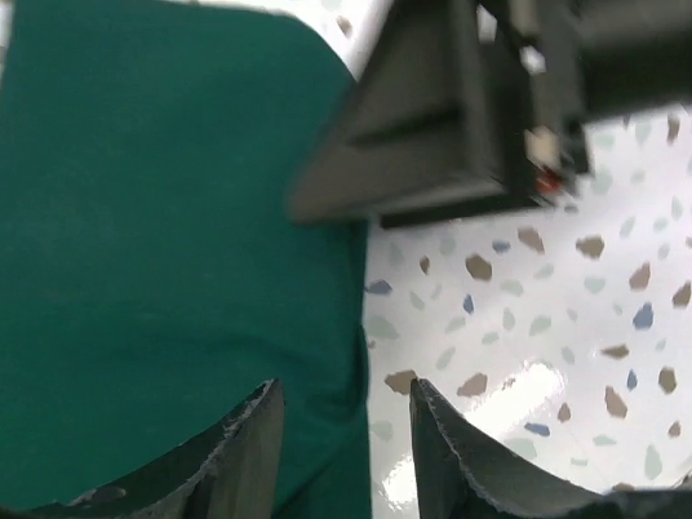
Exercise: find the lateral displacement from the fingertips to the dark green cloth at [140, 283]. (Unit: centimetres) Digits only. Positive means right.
-10

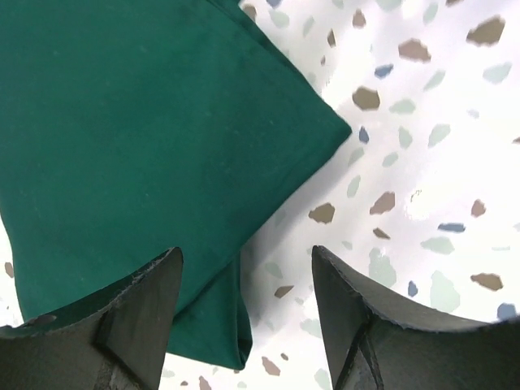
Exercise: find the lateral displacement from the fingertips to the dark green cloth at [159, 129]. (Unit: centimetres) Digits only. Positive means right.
-5

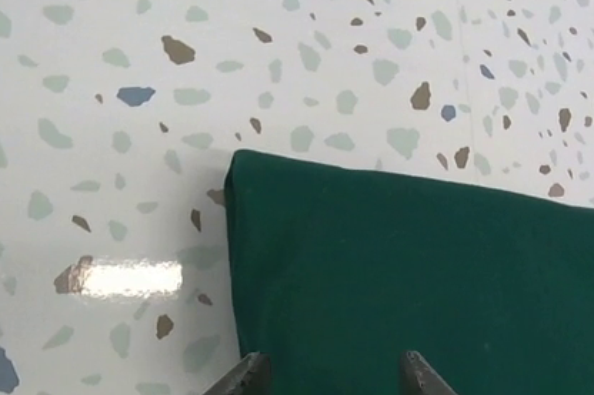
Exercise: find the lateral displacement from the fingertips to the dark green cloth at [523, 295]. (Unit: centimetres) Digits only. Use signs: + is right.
+10

